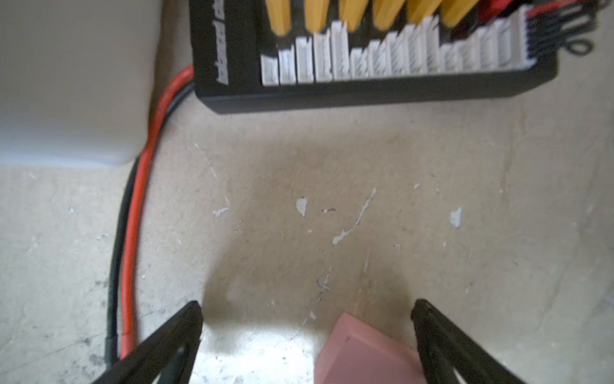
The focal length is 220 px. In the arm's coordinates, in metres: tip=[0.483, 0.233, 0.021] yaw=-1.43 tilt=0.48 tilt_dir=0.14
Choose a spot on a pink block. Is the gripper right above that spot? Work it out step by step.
Pink block: at (361, 356)
Going straight down, the gripper lands at: (303, 307)
Gap right in the picture ≈ 0.023 m
Gap up in the picture ≈ -0.011 m
Picture right, in the arm's axes = (cos(yaw), sin(yaw)) = (cos(-1.43), sin(-1.43)) = (0.140, -0.990)
Picture up, in the arm's axes = (-sin(yaw), cos(yaw)) = (0.990, 0.140)
Move = gap right × picture right + gap up × picture up = 0.023 × (0.140, -0.990) + (-0.011) × (0.990, 0.140) = (-0.008, -0.024) m
New position = tip + move = (0.483, 0.233) + (-0.008, -0.024) = (0.475, 0.209) m
Distance to move = √((-0.008)² + (-0.024)²) = 0.025 m
Lined up (within 0.02 m)? 0.025 ≥ 0.02, so no
